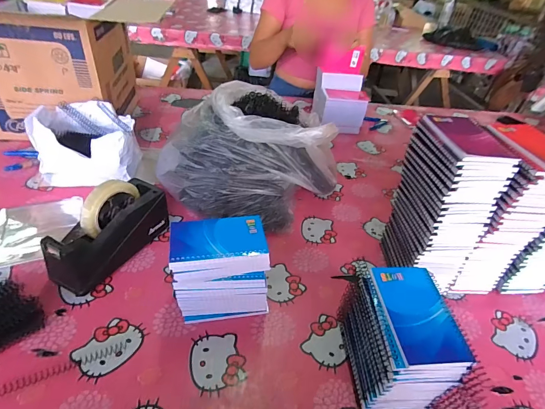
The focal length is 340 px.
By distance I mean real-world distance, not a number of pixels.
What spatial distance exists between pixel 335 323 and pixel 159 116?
2.806 ft

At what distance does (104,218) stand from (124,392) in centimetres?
26.8

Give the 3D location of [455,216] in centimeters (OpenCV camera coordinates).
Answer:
(27.4, 1.8, 49.1)

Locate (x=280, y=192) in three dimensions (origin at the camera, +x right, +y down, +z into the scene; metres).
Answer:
(0.017, -0.026, 0.708)

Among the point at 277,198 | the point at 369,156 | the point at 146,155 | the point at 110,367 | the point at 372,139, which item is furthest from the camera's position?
the point at 372,139

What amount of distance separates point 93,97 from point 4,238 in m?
0.382

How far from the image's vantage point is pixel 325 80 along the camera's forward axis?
1082mm

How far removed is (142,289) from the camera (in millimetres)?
574

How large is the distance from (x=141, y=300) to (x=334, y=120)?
2.572ft

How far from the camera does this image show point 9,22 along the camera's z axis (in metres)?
0.737

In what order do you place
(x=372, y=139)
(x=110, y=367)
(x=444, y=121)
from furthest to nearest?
(x=372, y=139)
(x=444, y=121)
(x=110, y=367)

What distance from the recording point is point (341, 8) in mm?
1195

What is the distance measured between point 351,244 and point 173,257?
0.385m

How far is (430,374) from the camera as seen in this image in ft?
1.243

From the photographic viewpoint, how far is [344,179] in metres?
0.894

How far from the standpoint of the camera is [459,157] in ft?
1.422

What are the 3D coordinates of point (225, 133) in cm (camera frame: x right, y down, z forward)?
(-8.9, -13.7, 64.9)

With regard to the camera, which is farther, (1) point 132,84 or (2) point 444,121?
(1) point 132,84

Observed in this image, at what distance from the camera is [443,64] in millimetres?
2296

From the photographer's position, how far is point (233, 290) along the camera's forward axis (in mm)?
510

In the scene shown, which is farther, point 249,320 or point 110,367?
point 249,320

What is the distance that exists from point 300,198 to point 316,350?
0.380 m

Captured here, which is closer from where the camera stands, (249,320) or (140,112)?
(249,320)
